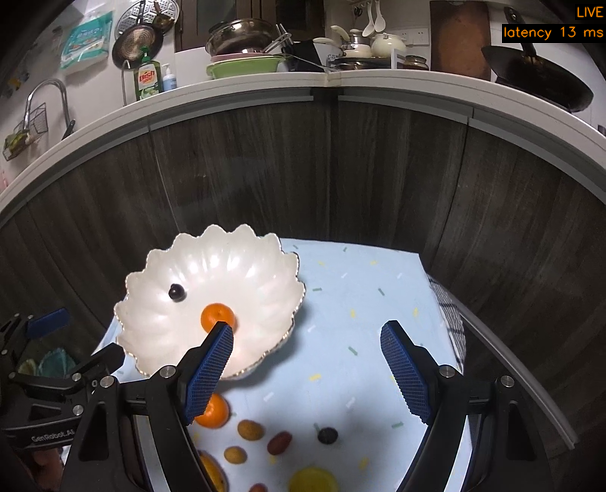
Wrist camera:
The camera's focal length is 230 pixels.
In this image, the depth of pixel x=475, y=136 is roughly 239 mm.
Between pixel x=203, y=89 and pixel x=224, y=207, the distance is 299 mm.
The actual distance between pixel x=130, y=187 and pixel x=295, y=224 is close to 474 mm.
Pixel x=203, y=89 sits 344 mm from the camera.
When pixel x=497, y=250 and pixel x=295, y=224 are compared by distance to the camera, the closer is pixel x=497, y=250.
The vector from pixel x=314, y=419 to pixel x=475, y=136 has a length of 435 mm.
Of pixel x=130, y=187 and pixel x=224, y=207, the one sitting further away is pixel x=224, y=207.
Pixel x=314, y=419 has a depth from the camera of 218 mm.
